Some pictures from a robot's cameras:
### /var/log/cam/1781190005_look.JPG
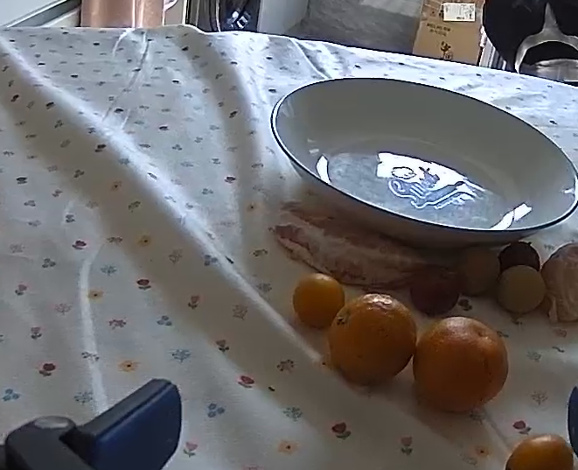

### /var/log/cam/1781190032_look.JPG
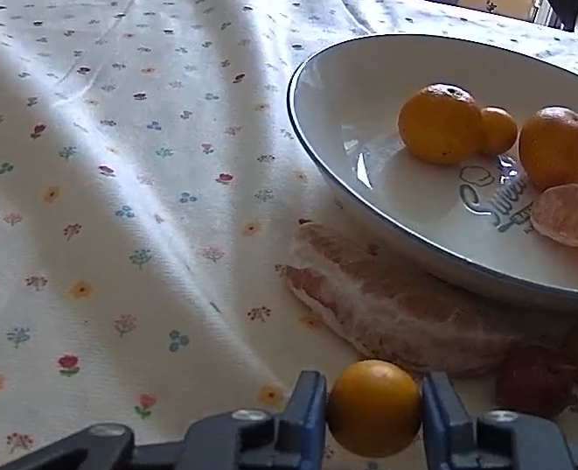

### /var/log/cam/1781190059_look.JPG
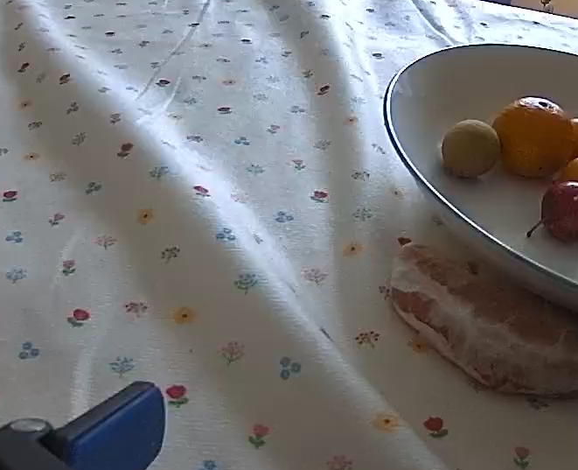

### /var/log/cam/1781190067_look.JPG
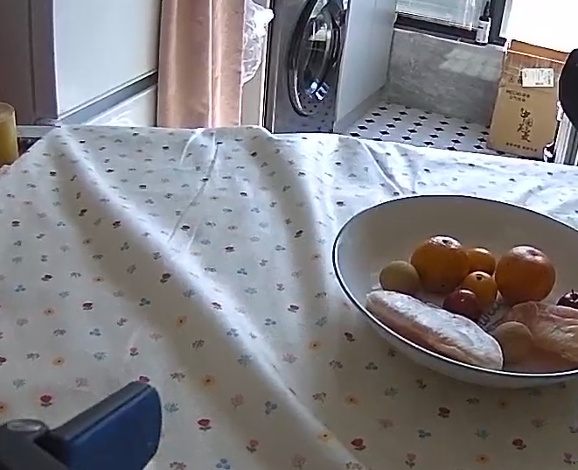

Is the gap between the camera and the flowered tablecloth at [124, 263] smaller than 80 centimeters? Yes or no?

yes

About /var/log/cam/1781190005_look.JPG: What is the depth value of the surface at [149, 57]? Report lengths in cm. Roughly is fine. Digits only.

58

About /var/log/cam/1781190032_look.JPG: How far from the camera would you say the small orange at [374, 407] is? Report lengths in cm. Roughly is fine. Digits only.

13

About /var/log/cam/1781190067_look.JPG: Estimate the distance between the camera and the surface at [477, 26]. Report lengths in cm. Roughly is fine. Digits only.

286

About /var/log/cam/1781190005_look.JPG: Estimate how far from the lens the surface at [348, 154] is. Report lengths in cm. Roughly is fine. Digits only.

45

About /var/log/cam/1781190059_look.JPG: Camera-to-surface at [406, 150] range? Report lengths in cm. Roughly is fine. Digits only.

25

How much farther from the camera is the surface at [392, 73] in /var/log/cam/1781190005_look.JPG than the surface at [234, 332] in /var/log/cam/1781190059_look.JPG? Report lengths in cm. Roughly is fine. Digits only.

42

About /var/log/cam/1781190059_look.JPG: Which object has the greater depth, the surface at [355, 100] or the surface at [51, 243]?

surface at [355, 100]

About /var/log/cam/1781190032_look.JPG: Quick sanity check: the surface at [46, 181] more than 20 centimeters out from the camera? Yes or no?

yes

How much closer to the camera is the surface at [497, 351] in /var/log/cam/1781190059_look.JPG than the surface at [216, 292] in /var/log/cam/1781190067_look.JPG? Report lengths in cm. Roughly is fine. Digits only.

23

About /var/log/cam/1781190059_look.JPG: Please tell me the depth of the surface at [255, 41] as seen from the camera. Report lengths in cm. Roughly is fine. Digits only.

39

